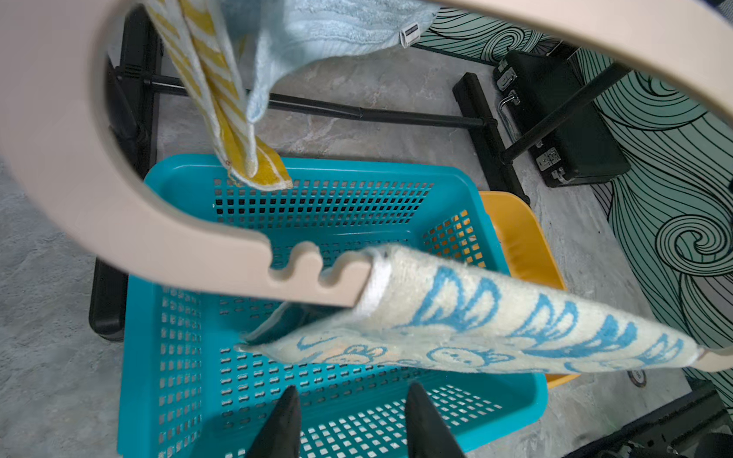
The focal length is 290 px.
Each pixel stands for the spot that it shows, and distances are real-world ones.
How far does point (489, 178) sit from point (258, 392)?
48.5 cm

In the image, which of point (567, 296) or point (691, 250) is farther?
point (691, 250)

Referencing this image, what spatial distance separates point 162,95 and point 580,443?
0.72m

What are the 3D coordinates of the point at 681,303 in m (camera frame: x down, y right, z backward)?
(0.139, 0.629, -0.615)

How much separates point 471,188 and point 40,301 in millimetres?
452

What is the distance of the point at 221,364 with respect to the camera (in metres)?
0.29

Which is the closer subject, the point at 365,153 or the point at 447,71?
the point at 365,153

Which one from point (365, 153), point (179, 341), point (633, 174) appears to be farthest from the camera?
point (633, 174)

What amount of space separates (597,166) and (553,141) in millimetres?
101

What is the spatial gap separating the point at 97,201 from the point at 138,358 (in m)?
0.18

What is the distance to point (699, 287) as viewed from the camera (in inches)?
23.28

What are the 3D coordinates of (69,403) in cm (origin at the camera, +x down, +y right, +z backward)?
(13.7, -25.1, -23.6)

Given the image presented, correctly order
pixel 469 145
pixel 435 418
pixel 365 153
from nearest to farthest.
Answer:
pixel 435 418 → pixel 365 153 → pixel 469 145

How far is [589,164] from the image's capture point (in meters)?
0.59

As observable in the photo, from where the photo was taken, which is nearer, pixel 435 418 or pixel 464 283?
pixel 435 418

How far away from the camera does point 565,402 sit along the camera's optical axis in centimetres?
43.8

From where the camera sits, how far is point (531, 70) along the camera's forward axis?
2.124 ft

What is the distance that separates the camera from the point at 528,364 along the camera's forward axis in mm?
159

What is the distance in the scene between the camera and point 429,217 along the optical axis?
411mm

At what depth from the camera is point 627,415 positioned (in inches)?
18.65

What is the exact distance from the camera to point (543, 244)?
1.465ft

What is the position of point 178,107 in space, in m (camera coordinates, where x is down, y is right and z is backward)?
(-0.147, -0.244, -0.369)

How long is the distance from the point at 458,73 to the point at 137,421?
0.72m
